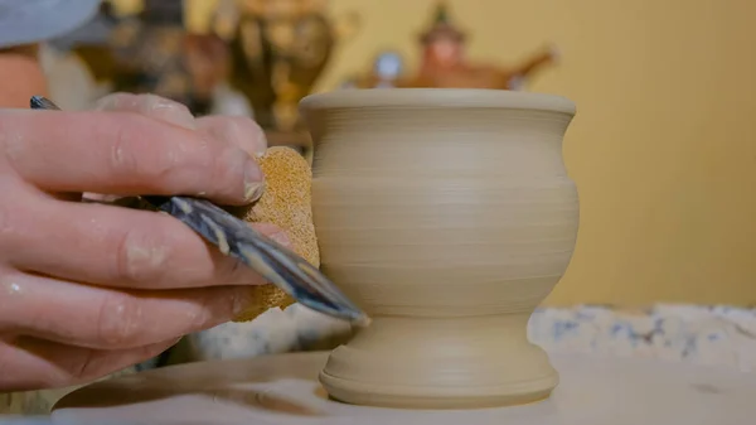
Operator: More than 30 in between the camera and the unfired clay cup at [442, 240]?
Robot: no
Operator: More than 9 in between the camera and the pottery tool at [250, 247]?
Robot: yes
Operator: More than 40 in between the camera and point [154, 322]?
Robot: no
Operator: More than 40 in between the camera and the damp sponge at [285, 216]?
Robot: no
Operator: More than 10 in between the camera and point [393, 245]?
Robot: yes
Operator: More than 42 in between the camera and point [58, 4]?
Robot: no
